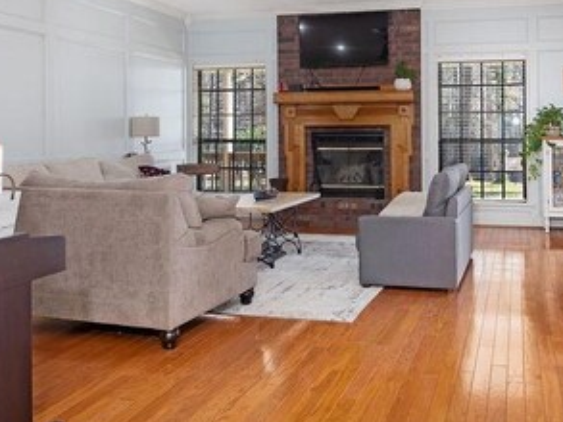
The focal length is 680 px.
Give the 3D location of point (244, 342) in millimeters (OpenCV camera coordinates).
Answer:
(-201, 739, 3896)

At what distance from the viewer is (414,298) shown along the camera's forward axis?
192 inches

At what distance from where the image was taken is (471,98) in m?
8.46

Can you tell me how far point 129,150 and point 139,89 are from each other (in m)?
0.78

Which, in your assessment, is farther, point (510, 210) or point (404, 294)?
point (510, 210)

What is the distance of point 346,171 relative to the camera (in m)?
8.82

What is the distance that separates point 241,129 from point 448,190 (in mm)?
4844

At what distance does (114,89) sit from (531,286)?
199 inches

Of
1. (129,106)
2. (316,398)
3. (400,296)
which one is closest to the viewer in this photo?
(316,398)

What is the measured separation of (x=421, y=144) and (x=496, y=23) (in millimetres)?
1736

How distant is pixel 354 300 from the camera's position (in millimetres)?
4816

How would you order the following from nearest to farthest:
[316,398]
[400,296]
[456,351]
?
[316,398]
[456,351]
[400,296]

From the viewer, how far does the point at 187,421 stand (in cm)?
284

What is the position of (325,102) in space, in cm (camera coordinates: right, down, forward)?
(57, -138, 856)

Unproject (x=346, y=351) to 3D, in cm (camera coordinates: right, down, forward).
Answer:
(36, 76, 370)

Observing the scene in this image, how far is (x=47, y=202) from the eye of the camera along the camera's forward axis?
158 inches

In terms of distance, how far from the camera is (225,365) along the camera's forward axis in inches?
138

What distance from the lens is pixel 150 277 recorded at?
3844 mm

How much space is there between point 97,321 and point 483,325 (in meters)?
2.30

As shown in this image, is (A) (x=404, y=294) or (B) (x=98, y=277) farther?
(A) (x=404, y=294)

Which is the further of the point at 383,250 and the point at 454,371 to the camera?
the point at 383,250

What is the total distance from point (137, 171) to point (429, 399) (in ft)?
17.2

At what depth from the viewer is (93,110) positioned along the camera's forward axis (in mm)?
7486
